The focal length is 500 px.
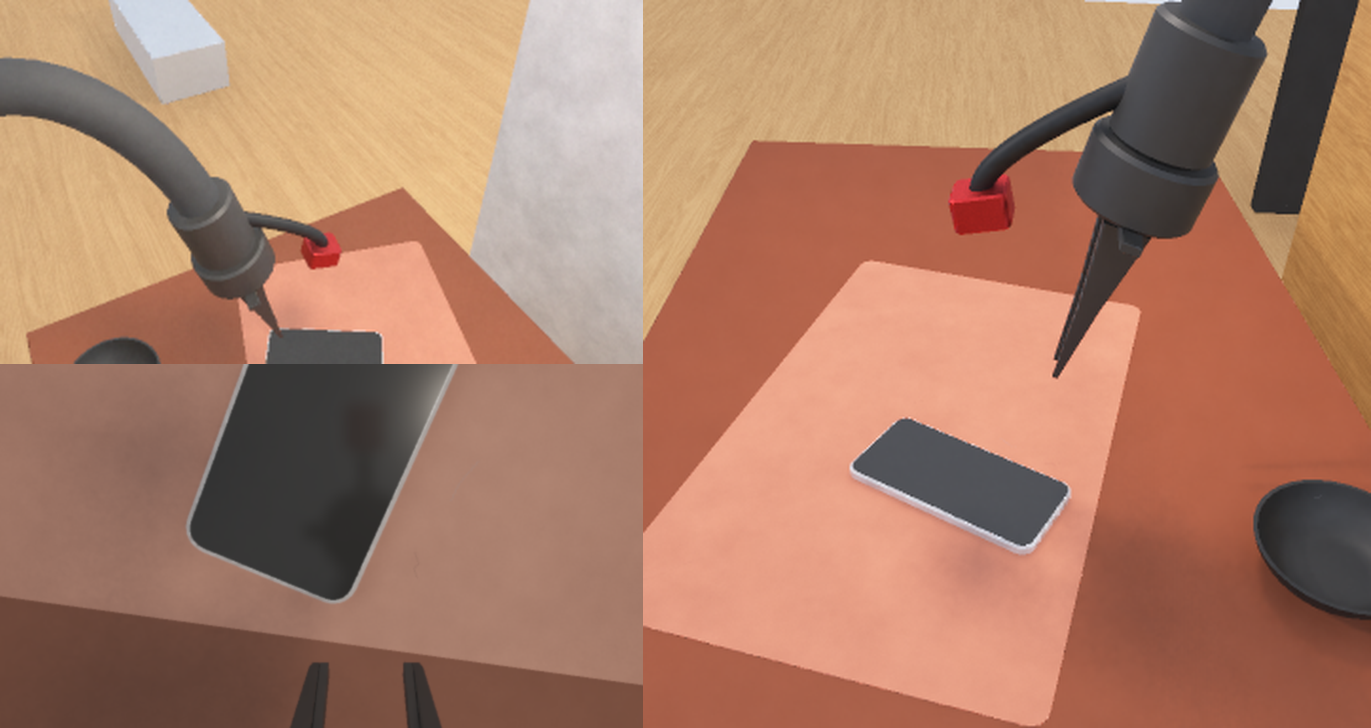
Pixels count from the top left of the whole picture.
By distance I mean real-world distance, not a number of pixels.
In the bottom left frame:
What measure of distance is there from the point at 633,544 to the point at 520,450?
66 millimetres

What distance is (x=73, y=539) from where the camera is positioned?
0.226 m

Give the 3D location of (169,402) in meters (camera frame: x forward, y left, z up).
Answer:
(0.210, 0.061, 0.058)

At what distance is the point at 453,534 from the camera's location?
21.1cm

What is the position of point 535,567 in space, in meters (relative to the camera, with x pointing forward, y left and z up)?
(0.211, -0.093, -0.009)

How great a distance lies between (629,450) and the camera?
197 mm

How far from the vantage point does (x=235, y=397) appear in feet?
0.652

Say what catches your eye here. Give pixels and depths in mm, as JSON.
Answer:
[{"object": "phone", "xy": [335, 407], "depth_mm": 196}]

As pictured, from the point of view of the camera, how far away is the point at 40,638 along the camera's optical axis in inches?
9.42

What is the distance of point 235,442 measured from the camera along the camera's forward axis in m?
0.203

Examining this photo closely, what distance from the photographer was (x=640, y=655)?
0.708ft

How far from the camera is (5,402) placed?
21.5 centimetres
